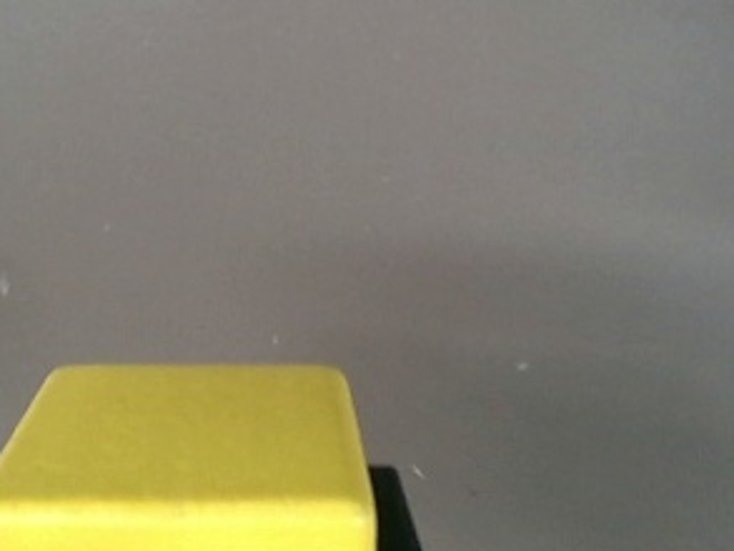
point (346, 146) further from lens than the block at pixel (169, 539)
yes

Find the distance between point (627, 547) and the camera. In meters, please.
0.395

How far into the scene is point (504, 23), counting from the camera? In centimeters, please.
34.1

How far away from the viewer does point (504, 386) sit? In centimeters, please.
37.4

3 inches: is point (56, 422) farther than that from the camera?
yes

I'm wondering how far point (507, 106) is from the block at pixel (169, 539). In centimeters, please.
25.9

